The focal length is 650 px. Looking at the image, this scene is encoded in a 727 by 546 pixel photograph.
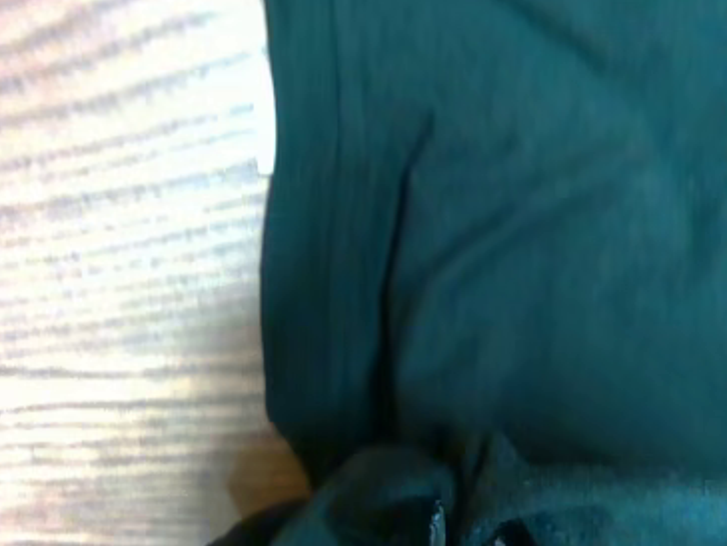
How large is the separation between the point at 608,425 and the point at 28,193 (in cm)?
18.7

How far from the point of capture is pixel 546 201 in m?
0.195

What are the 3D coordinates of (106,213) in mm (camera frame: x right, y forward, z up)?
(-74, 205, 17)

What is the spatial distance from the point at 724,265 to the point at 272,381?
5.71 inches

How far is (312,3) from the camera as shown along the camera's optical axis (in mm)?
199

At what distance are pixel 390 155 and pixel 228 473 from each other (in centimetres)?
11.0

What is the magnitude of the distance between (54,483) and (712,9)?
247 millimetres

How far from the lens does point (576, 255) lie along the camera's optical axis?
194 mm

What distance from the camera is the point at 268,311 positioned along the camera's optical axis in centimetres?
20.4

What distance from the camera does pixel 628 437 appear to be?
196mm

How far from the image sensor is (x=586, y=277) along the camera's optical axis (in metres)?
0.193

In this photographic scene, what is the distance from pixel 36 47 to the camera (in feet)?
0.667

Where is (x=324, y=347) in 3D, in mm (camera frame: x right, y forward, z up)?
(-11, 202, -23)

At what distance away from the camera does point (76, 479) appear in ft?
0.684

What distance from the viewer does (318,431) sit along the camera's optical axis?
0.664 ft

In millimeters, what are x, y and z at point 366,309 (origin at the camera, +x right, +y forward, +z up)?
(2, 201, -11)

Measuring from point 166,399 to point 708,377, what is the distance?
0.555 ft

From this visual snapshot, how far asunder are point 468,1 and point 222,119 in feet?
0.266
